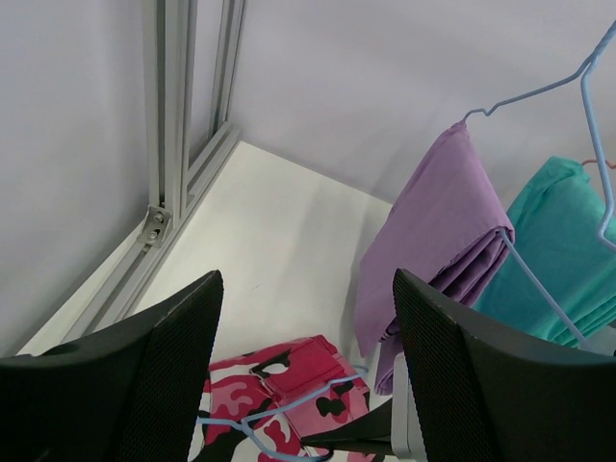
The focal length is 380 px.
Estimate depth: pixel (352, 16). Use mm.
597 millimetres
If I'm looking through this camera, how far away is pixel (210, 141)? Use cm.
71.3 centimetres
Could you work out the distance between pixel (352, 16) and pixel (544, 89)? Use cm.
32.8 centimetres
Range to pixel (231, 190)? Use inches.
27.4 inches
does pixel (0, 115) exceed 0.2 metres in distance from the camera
yes
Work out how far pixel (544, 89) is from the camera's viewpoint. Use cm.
59.7 centimetres
